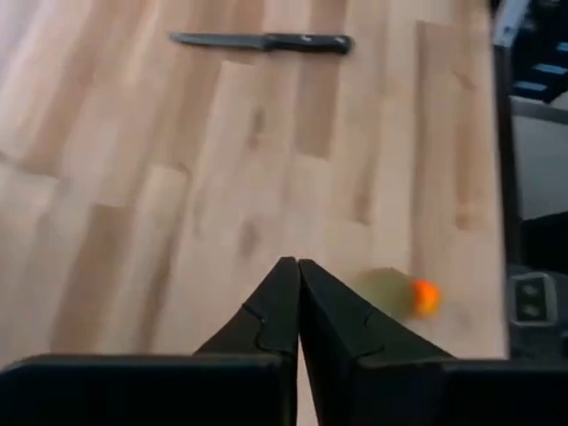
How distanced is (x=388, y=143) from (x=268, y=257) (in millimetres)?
183

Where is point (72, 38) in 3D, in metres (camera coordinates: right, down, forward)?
(-0.237, -0.196, 0.414)

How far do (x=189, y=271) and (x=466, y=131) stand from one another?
33.7cm

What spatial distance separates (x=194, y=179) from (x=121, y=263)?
106 mm

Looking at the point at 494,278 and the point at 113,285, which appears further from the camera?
the point at 494,278

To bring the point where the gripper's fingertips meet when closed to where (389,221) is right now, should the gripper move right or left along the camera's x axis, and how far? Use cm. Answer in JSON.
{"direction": "right", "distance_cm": 10.2}

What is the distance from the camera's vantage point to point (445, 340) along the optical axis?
1.171ft

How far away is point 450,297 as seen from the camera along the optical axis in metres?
0.371

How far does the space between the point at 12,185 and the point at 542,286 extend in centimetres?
48.9

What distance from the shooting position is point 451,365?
36 millimetres

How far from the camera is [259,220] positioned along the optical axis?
37.2cm

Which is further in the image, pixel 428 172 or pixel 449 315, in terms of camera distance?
pixel 428 172

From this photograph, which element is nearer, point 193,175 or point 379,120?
point 193,175

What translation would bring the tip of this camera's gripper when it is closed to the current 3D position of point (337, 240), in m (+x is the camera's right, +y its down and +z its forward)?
(0.048, 0.007, 0.266)

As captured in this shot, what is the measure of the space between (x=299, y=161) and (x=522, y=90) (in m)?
0.514

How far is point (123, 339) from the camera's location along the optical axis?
0.320 meters

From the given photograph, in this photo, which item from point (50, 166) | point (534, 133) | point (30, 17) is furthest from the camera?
point (534, 133)

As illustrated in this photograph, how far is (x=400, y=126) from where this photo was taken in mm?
431

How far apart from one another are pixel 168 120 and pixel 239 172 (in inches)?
3.74

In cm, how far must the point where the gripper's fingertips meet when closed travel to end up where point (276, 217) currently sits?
26.7

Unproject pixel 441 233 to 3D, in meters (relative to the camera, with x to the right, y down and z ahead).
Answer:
(0.157, 0.021, 0.393)

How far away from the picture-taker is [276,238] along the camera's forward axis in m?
0.369

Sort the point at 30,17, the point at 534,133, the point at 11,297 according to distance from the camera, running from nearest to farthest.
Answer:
the point at 11,297, the point at 30,17, the point at 534,133

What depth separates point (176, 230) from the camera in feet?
1.175

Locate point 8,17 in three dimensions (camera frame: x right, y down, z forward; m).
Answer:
(-0.311, -0.222, 0.412)

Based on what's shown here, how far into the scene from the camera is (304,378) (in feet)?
1.085

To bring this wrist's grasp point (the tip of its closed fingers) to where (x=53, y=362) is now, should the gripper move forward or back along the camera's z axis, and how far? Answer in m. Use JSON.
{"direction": "back", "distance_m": 0.077}
